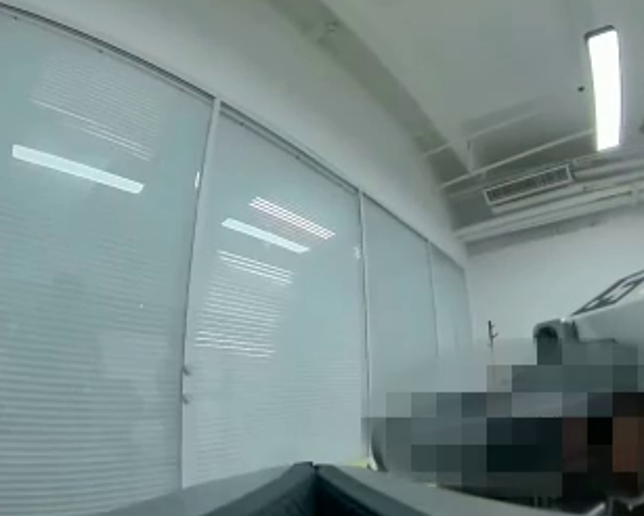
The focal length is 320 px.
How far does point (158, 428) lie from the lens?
0.846 m

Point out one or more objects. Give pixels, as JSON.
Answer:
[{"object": "blind-covered glass wall", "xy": [38, 340]}]

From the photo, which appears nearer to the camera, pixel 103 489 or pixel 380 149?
pixel 103 489

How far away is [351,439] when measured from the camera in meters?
1.488

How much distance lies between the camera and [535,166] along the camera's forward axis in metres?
3.086

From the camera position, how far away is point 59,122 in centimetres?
87.0

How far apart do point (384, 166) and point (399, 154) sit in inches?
16.96

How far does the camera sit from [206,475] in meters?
0.900

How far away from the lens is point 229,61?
157.0 centimetres

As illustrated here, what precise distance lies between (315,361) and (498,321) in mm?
2745

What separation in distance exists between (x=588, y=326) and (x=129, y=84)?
1523 millimetres

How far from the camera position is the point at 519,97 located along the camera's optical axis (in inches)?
97.56

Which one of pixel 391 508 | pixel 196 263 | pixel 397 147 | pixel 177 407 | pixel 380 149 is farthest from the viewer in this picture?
pixel 397 147

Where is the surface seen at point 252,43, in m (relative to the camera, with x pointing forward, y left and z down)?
(1.749, 0.400, -1.311)

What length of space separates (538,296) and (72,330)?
3923 millimetres

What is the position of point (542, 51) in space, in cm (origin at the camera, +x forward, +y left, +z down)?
(205.3, -171.0, -168.0)

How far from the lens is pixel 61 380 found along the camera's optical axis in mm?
694

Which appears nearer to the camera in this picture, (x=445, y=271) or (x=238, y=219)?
(x=238, y=219)
